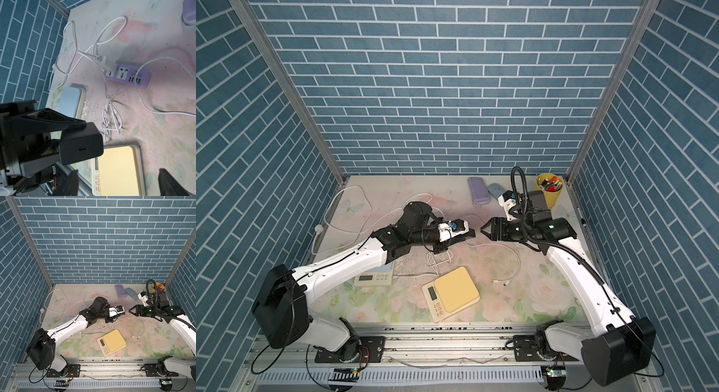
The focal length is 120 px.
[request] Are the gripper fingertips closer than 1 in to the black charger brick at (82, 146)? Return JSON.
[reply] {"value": false}
